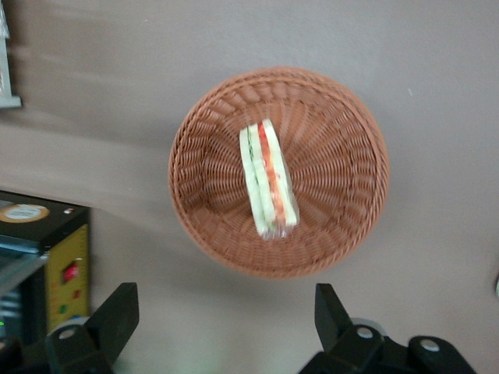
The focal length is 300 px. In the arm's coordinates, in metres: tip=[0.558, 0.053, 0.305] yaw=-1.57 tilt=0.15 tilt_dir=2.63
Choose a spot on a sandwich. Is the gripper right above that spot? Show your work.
Sandwich: pixel (267, 179)
Spot straight below the gripper: (253, 182)
Error right in the picture ≈ 0.018 m
Error up in the picture ≈ 0.005 m
Picture right, in the arm's axes = (cos(yaw), sin(yaw)) = (cos(-1.57), sin(-1.57)) = (0.001, -1.000)
Picture up, in the arm's axes = (-sin(yaw), cos(yaw)) = (1.000, 0.001)
Move = error right · picture right + error up · picture up = 0.018 · (0.001, -1.000) + 0.005 · (1.000, 0.001) = (0.005, -0.018) m
Target = tip + move = (0.558, 0.053) + (0.005, -0.018) = (0.563, 0.035) m
Length of the move = √(0.005² + (-0.018)²) = 0.019 m
Lined up (within 0.02 m)? 0.019 < 0.02, so yes
